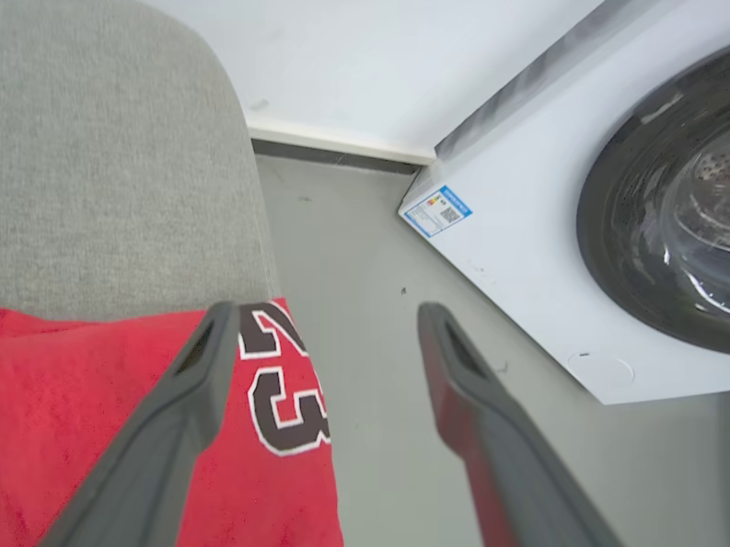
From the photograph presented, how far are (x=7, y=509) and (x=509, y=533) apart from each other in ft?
0.505

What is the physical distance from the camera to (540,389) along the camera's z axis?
0.926 m

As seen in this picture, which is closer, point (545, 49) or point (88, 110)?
point (88, 110)

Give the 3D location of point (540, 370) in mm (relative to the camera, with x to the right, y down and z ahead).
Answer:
(361, 200, 963)

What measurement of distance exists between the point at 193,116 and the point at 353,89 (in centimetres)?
41.1

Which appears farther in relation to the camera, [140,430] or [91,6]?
[91,6]

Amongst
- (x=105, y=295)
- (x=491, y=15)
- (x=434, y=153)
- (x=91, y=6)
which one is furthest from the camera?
(x=434, y=153)

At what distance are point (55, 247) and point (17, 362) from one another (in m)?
0.073

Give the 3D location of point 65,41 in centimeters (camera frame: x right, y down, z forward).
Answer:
(-17.3, -13.5, 24.2)

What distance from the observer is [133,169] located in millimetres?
237

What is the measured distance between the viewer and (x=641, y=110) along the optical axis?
0.551m

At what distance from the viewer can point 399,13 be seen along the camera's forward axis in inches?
21.56

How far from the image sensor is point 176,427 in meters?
0.071

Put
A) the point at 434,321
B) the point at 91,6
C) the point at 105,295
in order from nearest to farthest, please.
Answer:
the point at 434,321
the point at 105,295
the point at 91,6

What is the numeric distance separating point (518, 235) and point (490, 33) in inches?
13.18

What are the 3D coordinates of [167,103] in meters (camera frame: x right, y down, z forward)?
(-0.124, -0.107, 0.270)

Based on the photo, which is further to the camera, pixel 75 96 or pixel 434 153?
pixel 434 153

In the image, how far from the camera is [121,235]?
21.9 centimetres

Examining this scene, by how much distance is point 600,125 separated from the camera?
1.970ft

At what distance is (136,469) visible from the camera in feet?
0.204

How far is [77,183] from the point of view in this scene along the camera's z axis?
214 millimetres

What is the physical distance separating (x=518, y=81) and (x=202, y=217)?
59.7 centimetres

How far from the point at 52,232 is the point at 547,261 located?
2.577ft
